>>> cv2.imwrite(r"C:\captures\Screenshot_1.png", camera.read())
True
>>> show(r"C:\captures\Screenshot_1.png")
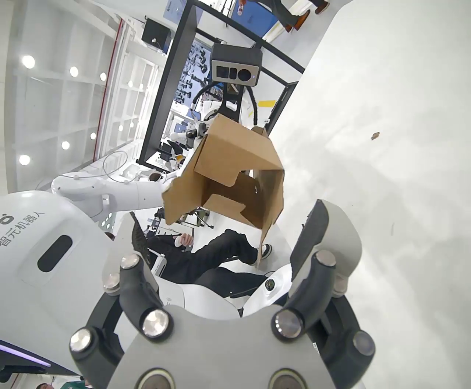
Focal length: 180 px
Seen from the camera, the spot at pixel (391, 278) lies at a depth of 0.193 meters.
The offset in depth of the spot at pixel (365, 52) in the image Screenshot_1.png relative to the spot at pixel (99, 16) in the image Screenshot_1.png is -2.902 meters.
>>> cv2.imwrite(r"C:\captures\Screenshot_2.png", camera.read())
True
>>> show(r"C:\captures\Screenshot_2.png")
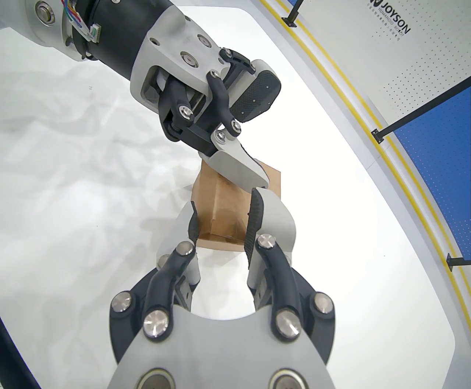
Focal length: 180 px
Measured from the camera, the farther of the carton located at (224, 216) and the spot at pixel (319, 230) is the spot at pixel (319, 230).
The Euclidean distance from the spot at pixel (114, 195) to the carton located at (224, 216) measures 0.156 meters.
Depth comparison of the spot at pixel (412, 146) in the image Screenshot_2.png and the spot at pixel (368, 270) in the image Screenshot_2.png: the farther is the spot at pixel (412, 146) in the image Screenshot_2.png.
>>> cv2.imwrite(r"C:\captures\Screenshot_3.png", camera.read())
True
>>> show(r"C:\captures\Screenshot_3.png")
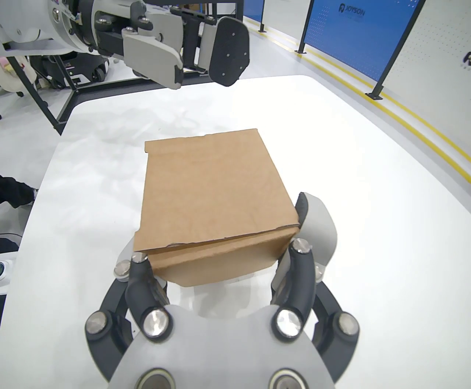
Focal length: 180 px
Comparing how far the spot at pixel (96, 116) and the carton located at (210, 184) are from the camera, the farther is the spot at pixel (96, 116).
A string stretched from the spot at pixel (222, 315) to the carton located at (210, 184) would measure 0.129 meters.
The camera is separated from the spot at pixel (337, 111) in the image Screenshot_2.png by 1.577 meters.
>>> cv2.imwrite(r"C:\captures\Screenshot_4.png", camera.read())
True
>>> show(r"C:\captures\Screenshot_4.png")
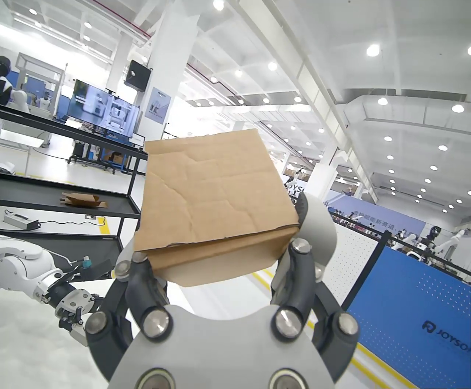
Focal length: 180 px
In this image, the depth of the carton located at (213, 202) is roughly 0.098 meters.
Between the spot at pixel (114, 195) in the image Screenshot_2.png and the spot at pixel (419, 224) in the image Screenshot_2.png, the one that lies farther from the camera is the spot at pixel (419, 224) in the image Screenshot_2.png.
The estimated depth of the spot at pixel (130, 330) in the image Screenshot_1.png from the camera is 0.305 meters.
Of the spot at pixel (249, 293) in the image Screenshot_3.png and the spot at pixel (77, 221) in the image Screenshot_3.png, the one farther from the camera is the spot at pixel (77, 221) in the image Screenshot_3.png.
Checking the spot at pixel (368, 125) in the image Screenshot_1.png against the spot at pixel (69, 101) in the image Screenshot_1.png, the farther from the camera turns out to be the spot at pixel (69, 101) in the image Screenshot_1.png.
